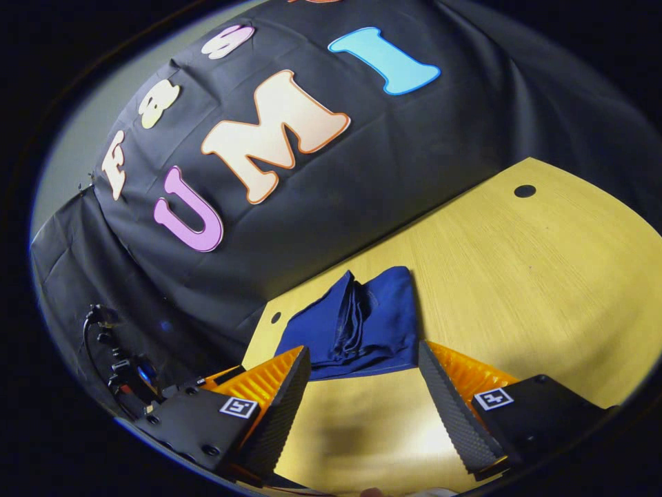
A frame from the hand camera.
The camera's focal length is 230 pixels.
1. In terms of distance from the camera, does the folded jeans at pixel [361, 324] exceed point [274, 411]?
yes
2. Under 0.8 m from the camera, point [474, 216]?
yes
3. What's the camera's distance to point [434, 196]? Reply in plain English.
0.55 m from the camera.
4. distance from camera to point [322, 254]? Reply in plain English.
About 0.70 m from the camera.
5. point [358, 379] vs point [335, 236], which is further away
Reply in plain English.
point [335, 236]
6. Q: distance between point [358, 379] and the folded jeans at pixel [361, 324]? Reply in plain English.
approx 0.12 m
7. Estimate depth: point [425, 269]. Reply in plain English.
I'd say 0.44 m.
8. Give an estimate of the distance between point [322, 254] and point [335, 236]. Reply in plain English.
About 0.09 m apart.
